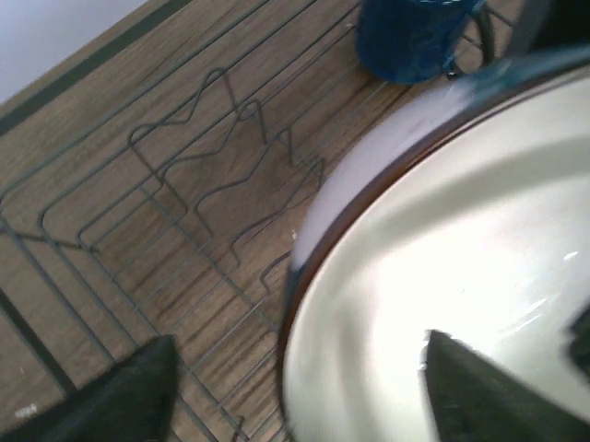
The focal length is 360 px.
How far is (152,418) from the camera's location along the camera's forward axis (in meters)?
0.080

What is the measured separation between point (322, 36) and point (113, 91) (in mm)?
205

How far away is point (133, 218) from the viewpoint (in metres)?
0.301

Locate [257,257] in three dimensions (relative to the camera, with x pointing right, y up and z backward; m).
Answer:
(-0.033, -0.027, -0.292)

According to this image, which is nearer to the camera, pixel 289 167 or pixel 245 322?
pixel 245 322

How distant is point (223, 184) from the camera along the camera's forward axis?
1.014ft

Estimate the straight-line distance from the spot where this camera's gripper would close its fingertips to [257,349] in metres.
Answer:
0.190

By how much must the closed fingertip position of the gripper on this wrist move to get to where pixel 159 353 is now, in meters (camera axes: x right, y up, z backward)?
(-0.032, 0.005, 0.014)

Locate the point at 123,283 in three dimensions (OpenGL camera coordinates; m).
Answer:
(-0.139, -0.047, -0.286)

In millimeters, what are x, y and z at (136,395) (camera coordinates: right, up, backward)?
(-32, -34, -71)

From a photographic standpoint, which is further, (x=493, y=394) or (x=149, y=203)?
(x=149, y=203)

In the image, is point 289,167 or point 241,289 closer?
point 241,289

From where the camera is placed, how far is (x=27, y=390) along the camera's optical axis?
263 mm

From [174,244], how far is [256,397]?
0.442 ft

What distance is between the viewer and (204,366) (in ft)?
0.881

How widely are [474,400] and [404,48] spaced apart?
27.1 cm

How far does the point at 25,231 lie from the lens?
0.975 ft

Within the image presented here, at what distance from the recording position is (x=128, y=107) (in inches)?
13.03

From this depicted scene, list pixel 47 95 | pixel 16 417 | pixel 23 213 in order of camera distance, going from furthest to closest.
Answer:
pixel 47 95 > pixel 23 213 > pixel 16 417

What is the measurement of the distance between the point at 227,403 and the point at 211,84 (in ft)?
0.902

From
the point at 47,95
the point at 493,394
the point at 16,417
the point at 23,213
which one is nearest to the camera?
the point at 493,394

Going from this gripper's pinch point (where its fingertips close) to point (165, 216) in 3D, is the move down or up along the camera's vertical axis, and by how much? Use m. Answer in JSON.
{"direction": "up", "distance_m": 0.041}

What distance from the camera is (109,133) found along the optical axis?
0.323 m

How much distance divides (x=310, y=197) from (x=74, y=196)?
202 millimetres

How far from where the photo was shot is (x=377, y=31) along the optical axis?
0.905 feet

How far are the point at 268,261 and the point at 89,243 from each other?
5.84 inches

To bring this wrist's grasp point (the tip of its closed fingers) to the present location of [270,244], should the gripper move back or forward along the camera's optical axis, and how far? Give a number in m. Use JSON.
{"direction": "forward", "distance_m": 0.200}
